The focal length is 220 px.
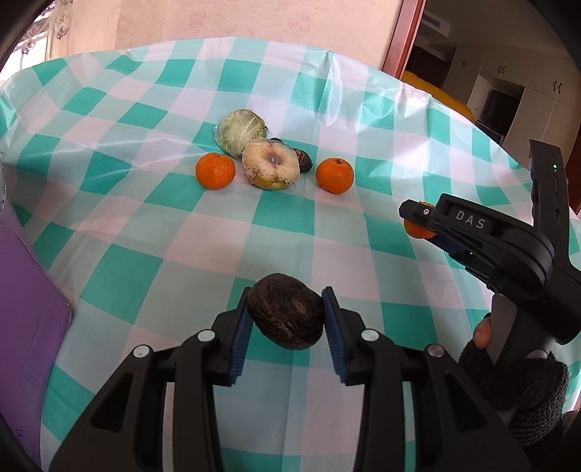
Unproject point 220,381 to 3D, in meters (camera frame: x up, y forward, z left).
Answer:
(-0.049, 0.062, 0.024)

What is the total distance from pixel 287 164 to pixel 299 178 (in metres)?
0.039

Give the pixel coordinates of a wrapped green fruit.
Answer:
[240,131]

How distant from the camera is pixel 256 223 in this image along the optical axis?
195 mm

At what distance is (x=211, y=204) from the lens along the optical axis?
0.200 m

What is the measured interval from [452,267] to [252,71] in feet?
1.229

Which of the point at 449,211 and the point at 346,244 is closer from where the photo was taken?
the point at 449,211

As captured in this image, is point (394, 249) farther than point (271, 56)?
No

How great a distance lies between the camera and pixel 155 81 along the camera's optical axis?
24.3 cm

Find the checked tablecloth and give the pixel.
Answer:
[145,232]

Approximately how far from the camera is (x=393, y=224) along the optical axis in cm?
23.9

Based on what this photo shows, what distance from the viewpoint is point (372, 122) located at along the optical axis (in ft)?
0.961

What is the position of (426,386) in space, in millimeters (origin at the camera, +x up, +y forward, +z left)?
(-47, 50, -44)

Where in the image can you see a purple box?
[25, 301]

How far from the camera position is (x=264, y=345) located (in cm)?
12.4

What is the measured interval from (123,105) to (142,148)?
9.5cm

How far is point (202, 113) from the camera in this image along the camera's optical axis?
0.881ft

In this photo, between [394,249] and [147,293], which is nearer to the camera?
[147,293]

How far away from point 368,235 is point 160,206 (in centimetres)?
20.5

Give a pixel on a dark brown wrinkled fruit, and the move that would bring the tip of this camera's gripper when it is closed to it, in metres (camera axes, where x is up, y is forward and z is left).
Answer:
[286, 315], offset (0.000, -0.034, 0.001)

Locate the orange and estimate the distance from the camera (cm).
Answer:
(418, 230), 17.6 cm

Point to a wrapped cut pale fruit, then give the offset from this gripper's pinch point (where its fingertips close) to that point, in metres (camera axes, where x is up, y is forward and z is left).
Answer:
[271,164], offset (0.110, 0.087, 0.018)

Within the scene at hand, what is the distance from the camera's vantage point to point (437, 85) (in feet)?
8.706
